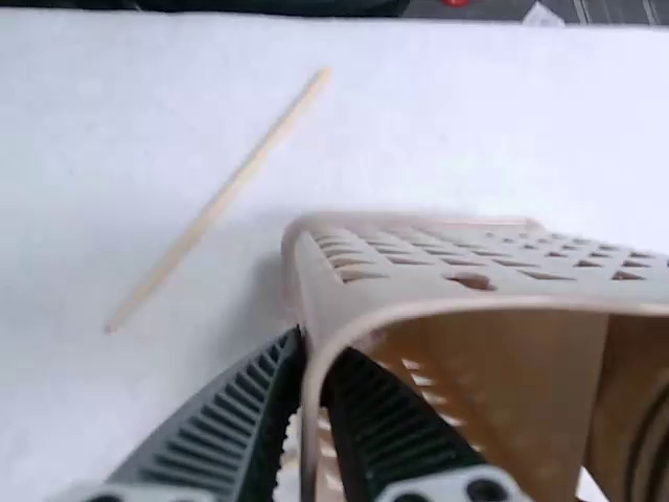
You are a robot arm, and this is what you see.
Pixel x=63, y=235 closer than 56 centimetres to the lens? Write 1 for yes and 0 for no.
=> 1
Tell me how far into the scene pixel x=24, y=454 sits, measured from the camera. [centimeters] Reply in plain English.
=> Pixel x=24, y=454 sits about 22 centimetres away.
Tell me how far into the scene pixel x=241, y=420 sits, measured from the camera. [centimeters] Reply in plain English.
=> Around 9 centimetres.
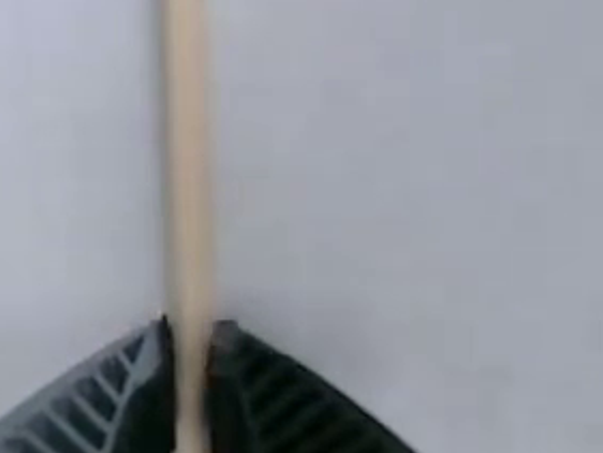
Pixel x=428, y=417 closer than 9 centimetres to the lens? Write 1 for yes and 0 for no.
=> 0
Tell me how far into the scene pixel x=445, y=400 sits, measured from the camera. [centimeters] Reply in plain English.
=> Pixel x=445, y=400 sits about 13 centimetres away.
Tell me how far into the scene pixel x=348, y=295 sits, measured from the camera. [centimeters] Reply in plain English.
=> Around 13 centimetres.
